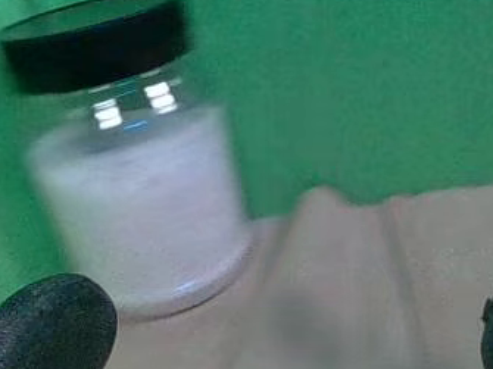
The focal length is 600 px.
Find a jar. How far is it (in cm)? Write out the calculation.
Location: (128, 158)
Opposite edges: (33, 179), (228, 133)
Span in pixels = √((228 − 33)² + (179 − 133)²) = 200 px
Physical span ≈ 10.8 cm
Depth = focal length × physical span / span in pixels = 600 × 10.8 / 200 = 32.4 cm
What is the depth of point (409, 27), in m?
0.338
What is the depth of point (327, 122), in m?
0.374
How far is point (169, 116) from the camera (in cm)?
29.6
